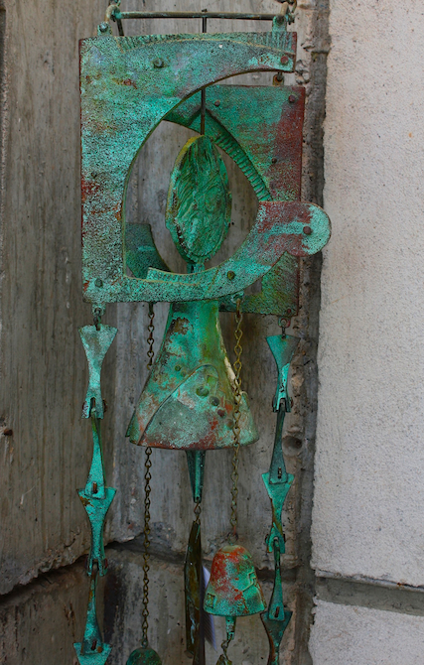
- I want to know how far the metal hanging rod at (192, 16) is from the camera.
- 104.3 cm
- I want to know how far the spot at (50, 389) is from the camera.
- 117.5 cm
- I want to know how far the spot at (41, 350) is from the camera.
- 115.7 cm
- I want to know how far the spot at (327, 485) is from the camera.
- 117.4 cm
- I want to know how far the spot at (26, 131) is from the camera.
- 111.7 cm
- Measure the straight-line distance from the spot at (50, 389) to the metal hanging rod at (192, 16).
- 45.6 cm
